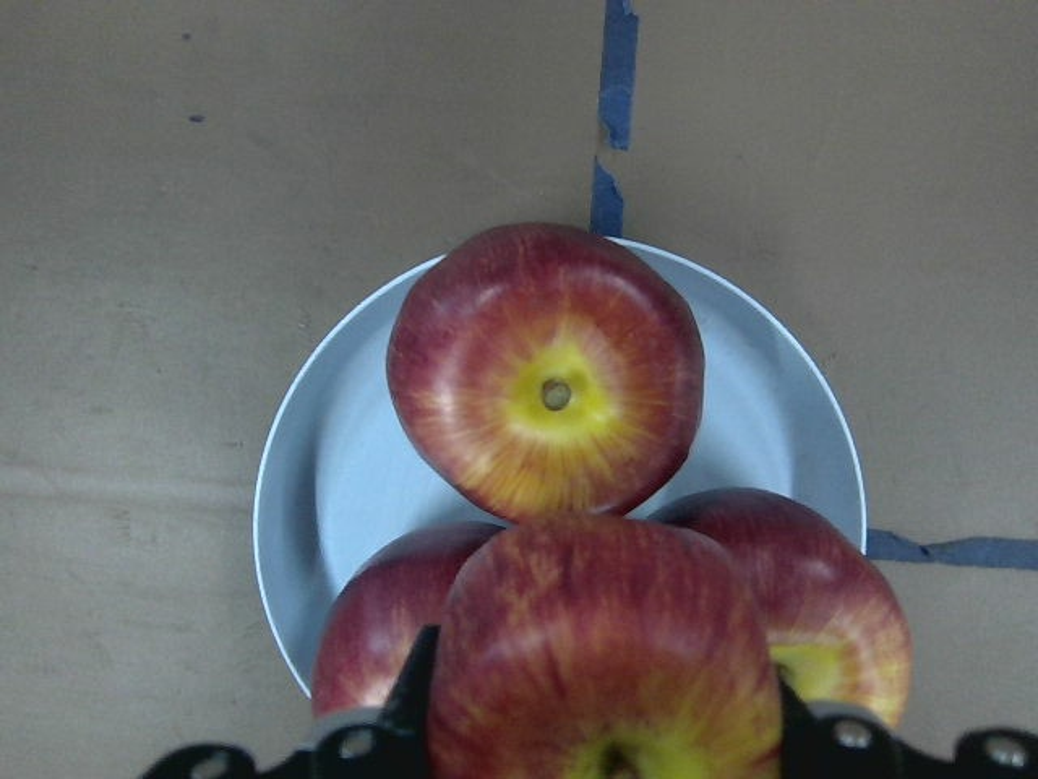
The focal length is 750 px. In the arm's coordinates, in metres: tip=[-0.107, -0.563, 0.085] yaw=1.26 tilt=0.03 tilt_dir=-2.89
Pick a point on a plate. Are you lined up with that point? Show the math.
Plate: at (344, 482)
Going straight down, the gripper lands at: (565, 549)
Offset right in the picture: about -0.070 m
Offset up in the picture: about 0.025 m
Picture right, in the arm's axes = (cos(yaw), sin(yaw)) = (cos(1.26), sin(1.26)) = (0.306, 0.952)
Picture up, in the arm's axes = (-sin(yaw), cos(yaw)) = (-0.952, 0.306)
Move = offset right * picture right + offset up * picture up = -0.070 * (0.306, 0.952) + 0.025 * (-0.952, 0.306) = (-0.045, -0.059) m
Goal = tip + move = (-0.107, -0.563) + (-0.045, -0.059) = (-0.152, -0.622) m
Length of the move = sqrt((-0.045)^2 + (-0.059)^2) = 0.074 m
Lined up (within 0.02 m)? 0.074 >= 0.02, so no
